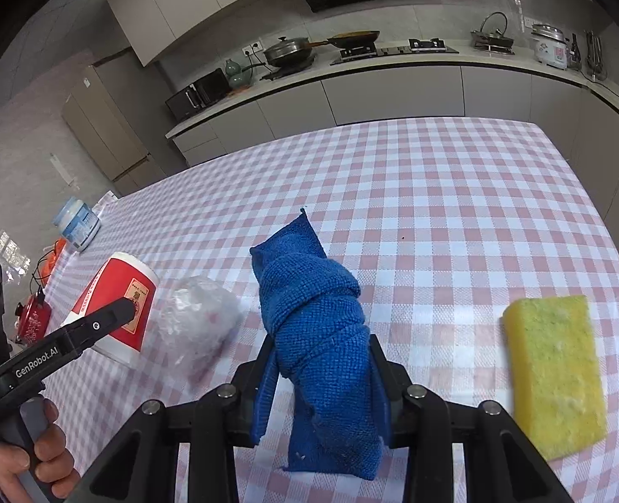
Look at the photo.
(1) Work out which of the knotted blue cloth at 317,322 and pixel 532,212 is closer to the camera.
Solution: the knotted blue cloth at 317,322
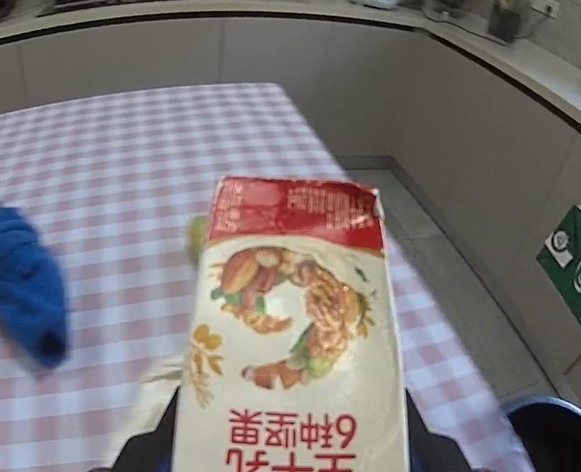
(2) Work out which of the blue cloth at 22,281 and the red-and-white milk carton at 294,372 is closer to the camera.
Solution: the red-and-white milk carton
